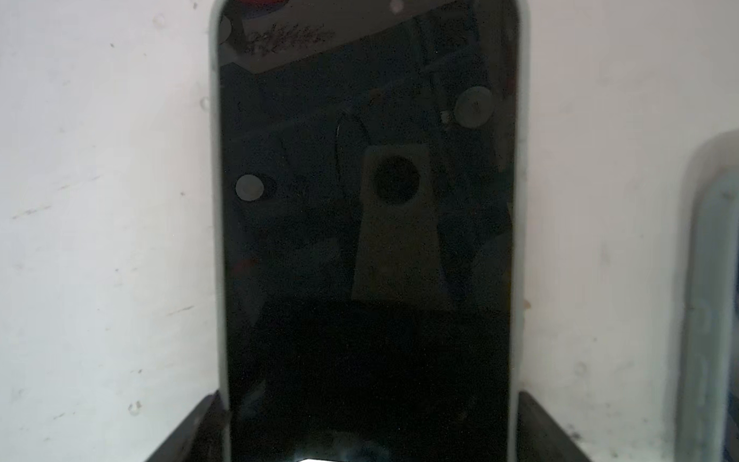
The depth of the spot at pixel (164,170) is 9.5 cm.
The scene depth at the spot at pixel (543,321) is 9.5 cm.
A straight line from the spot at pixel (630,2) to the spot at pixel (164,170) would be 12.4 cm long.
The camera is separated from the spot at pixel (384,309) by 8.7 cm.
Relative to the camera, the spot at pixel (630,2) sits at a depth of 8.4 cm.
The distance of the spot at pixel (701,207) from the spot at pixel (543,321) is about 4.6 cm.
Looking through the camera, the spot at pixel (93,149) is about 9.5 cm away.
